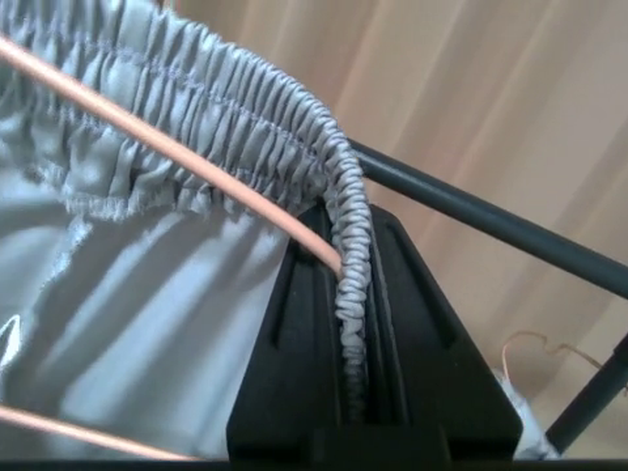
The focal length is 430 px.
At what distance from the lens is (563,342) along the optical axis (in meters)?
0.617

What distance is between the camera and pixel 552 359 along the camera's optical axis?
2.063 feet

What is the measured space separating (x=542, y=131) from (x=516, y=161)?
1.71 inches

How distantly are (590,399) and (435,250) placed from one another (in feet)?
0.951

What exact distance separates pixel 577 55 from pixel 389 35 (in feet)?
0.647

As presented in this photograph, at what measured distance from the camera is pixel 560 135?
48.6 cm

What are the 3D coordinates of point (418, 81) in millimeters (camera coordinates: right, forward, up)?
(121, 491, 179)

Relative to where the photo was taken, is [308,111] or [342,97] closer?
[308,111]

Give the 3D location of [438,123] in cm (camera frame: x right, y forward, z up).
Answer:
(15.0, 50.7, 13.4)

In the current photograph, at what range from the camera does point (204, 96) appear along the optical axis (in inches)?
6.34

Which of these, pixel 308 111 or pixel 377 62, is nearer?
pixel 308 111

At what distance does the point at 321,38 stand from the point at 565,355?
56.2cm

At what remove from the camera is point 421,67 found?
48.2 centimetres

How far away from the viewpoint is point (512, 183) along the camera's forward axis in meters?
0.522

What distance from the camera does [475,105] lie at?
49.1 cm

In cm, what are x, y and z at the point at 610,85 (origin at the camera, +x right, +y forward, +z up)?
(31.5, 44.5, 15.9)

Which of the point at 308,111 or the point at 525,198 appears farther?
the point at 525,198

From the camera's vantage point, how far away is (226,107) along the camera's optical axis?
0.160m

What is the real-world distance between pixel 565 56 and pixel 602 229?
0.230 meters

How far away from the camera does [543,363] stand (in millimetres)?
634

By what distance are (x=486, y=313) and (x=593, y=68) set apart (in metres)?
0.337
